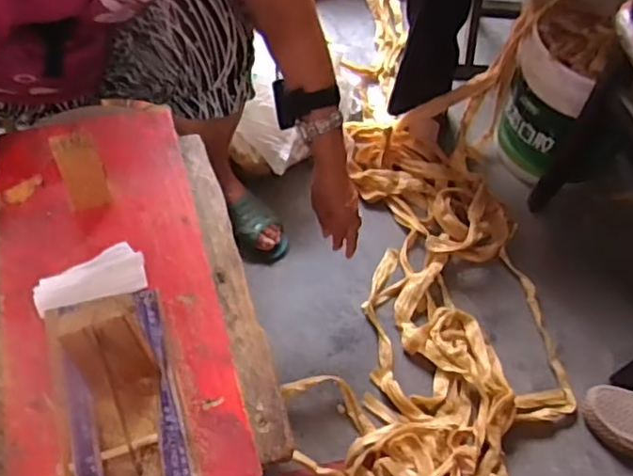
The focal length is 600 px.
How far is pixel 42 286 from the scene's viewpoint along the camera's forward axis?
0.475 meters

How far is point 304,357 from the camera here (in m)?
0.928

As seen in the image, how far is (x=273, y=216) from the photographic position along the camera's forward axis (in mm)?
1037

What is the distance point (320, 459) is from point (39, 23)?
0.664 m

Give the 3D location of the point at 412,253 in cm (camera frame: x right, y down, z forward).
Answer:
(16.6, 2.9, 105.0)

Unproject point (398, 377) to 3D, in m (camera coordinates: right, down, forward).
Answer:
(0.125, 0.215, 0.914)

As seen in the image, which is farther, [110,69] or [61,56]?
[110,69]

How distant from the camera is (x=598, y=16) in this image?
105.0 cm

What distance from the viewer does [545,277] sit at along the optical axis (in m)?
1.087

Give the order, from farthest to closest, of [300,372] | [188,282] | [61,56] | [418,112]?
1. [418,112]
2. [300,372]
3. [61,56]
4. [188,282]

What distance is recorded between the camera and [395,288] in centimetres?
99.8

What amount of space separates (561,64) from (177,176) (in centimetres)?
70.2

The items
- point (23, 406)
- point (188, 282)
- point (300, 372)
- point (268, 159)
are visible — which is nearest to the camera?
point (23, 406)

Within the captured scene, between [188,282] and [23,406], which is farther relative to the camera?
[188,282]

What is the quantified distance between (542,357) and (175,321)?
0.678 meters

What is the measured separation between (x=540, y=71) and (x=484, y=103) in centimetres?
14.9

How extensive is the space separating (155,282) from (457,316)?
601 millimetres

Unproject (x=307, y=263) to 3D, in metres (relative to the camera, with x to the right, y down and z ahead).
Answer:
(-0.017, 0.046, 1.032)

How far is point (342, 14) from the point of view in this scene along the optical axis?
1469 millimetres

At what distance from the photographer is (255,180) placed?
108.3 centimetres

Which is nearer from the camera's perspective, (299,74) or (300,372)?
(299,74)

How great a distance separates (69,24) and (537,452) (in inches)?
33.25

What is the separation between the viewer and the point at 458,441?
33.80 inches
